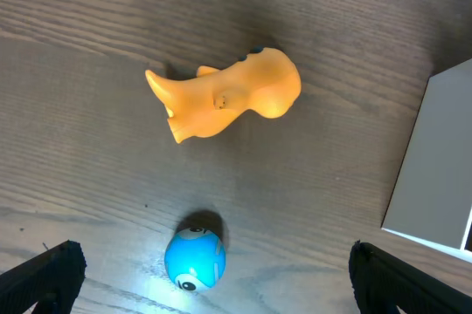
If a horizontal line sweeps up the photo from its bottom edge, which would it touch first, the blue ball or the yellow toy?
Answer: the blue ball
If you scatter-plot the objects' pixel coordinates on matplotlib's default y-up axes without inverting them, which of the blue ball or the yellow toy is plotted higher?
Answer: the blue ball
